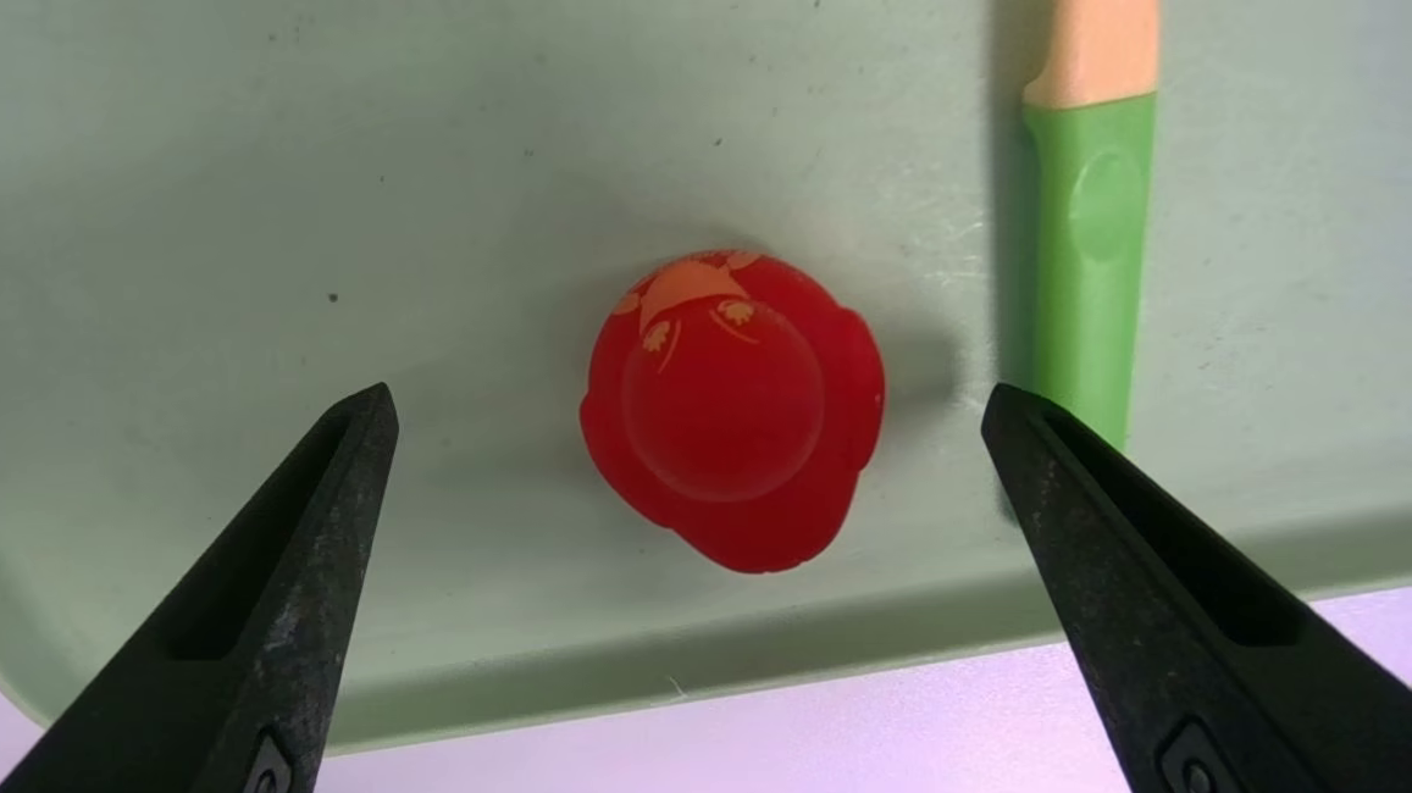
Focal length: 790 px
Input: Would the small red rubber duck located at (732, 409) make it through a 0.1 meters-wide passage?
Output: Yes
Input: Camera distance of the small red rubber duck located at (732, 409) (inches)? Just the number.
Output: 4.0
